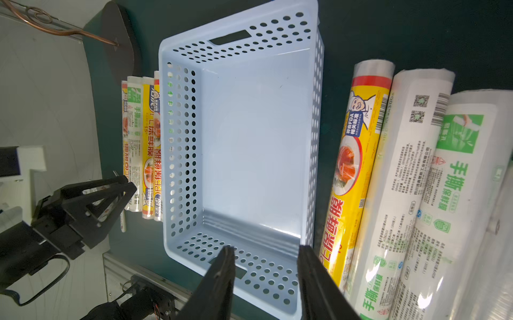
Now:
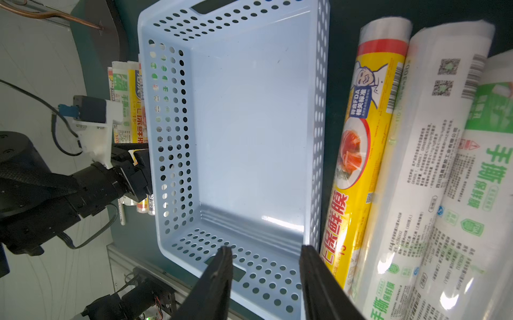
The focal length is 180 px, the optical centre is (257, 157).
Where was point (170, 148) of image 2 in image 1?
[179, 157]
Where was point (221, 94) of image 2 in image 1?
[230, 110]
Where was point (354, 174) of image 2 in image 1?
[349, 183]
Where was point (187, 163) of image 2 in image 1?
[194, 171]
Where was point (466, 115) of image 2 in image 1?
[436, 137]
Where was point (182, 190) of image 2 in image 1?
[188, 195]
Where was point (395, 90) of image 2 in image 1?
[382, 115]
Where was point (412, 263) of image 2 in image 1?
[397, 257]
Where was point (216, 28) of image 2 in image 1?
[227, 55]
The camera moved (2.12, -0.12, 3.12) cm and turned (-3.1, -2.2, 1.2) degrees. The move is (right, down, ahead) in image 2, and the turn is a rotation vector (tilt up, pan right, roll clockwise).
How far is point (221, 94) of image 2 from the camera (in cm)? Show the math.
Same point in image 1: (230, 110)
Lens distortion: small
With the camera's turn undone = (230, 110) rotated by (3.1, 2.2, -1.2) degrees = (236, 100)
Shift in x = 236 − 221 = 15 px
Pixels from centre = 236 − 257 = -21 px
Depth = (focal length × move right − pixels from centre × move ahead) ÷ shift = (180 × 2.12 − (-21) × 3.12) ÷ 15 = (381.6 − (-65.52)) ÷ 15 = 447.12 ÷ 15 = 29.8 cm
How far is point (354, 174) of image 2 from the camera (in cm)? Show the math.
Same point in image 1: (349, 183)
Lens distortion: small
With the camera's turn undone = (349, 183) rotated by (3.1, 2.2, -1.2) degrees = (358, 172)
Shift in x = 358 − 354 = 4 px, too small to triangulate
Depth by eye ≈ 17.6 cm
